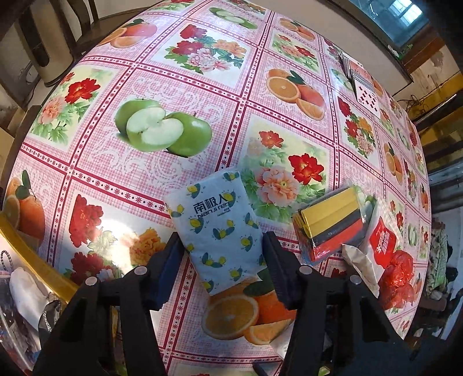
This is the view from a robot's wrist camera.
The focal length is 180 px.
The depth at the lemon-print tissue pack is 106 mm.
The physical width of the lemon-print tissue pack comes out to 48 mm.
